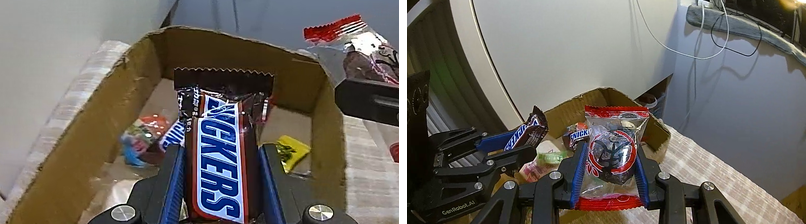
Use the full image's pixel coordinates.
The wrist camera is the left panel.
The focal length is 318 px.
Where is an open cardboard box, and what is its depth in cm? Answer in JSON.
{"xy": [331, 121], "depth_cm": 23.4}
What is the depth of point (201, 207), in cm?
9.9
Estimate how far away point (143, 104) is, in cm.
28.1
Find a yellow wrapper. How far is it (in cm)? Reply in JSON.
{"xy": [292, 152], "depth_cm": 24.8}
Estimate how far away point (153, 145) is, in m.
0.225
